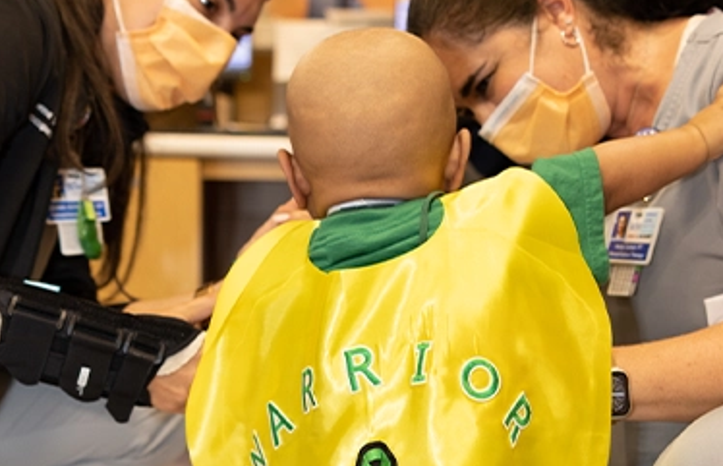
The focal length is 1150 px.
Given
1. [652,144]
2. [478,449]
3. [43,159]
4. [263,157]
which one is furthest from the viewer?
[263,157]

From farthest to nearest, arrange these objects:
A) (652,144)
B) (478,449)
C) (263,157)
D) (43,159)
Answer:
(263,157)
(43,159)
(652,144)
(478,449)

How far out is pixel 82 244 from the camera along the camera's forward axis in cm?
162

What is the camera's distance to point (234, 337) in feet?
3.74

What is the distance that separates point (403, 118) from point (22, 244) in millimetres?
587

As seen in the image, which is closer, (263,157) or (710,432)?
(710,432)

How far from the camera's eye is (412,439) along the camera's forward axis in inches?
40.3

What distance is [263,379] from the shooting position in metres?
1.12

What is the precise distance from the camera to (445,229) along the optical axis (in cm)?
106

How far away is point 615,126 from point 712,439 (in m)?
0.54

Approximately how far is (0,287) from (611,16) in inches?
31.7

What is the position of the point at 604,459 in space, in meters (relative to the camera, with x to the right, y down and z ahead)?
(0.23, 0.21, 1.07)

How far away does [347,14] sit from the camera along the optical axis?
279 centimetres

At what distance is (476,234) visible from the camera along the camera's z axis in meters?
1.06

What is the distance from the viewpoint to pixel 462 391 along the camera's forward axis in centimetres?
102

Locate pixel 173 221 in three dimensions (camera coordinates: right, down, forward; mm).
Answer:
(-406, -25, 2495)

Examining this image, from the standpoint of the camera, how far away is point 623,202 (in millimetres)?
1198

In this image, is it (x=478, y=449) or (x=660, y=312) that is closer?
(x=478, y=449)

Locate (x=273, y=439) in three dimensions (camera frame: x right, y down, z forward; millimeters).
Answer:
(-84, 197, 1091)

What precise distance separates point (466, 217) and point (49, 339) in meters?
0.47

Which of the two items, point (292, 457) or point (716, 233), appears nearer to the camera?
point (292, 457)

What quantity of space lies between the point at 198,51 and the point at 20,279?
422 mm

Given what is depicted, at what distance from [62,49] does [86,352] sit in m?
0.42
